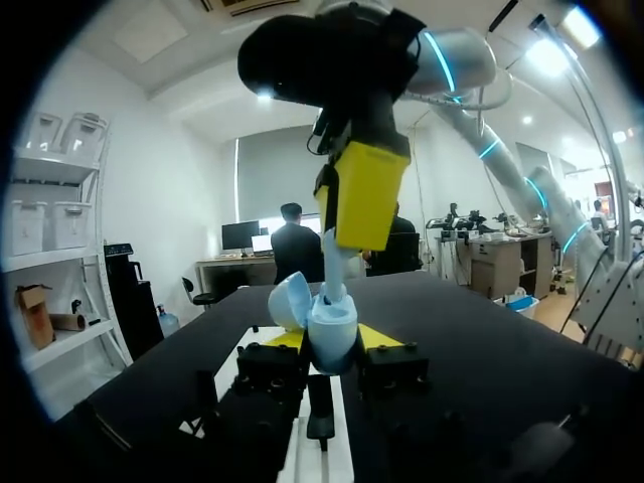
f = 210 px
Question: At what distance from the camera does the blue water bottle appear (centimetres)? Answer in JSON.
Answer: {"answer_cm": 122.7}

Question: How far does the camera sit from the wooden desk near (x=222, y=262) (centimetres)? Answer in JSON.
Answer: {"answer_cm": 207.8}

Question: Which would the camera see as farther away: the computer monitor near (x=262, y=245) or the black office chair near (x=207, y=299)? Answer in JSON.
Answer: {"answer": "computer monitor"}

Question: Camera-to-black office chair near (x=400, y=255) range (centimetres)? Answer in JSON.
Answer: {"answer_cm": 173.0}

